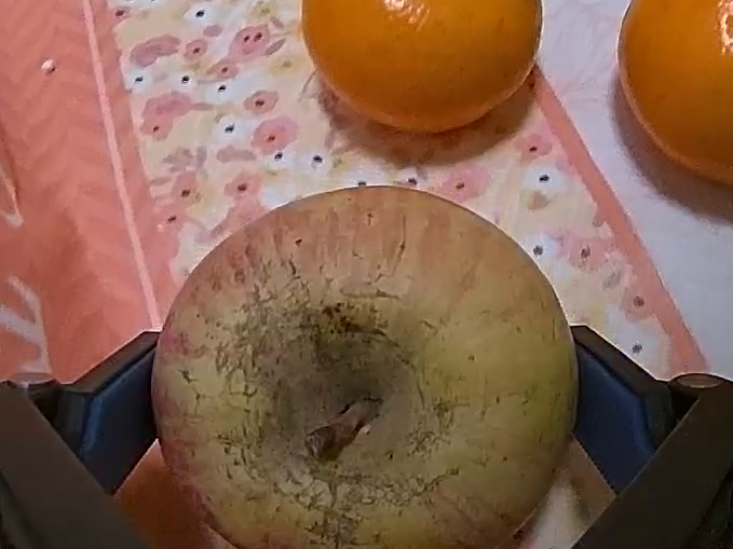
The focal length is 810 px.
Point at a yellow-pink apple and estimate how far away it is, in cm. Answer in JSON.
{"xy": [365, 380], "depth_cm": 11.5}
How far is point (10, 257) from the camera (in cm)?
17.0
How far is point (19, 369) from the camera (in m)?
0.149
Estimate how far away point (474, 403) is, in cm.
11.3
